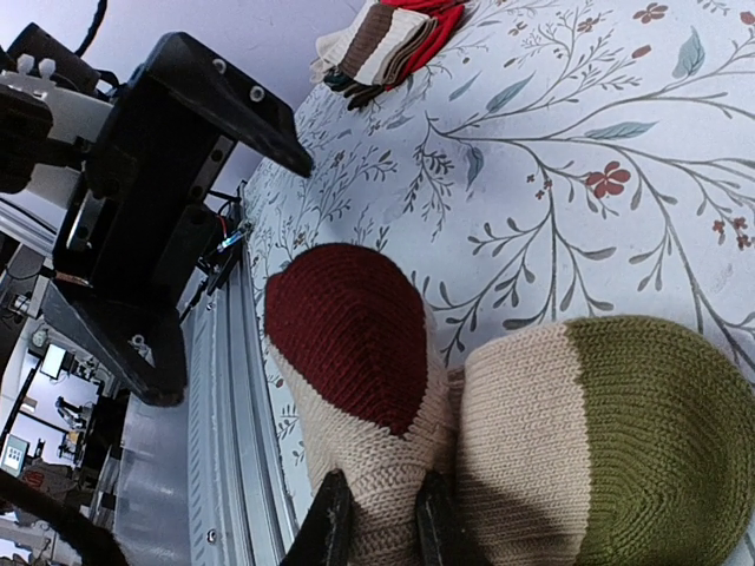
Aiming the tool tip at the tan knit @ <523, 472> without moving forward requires 29 millimetres to the right and 18 millimetres up.
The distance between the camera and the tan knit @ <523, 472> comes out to 76 millimetres.
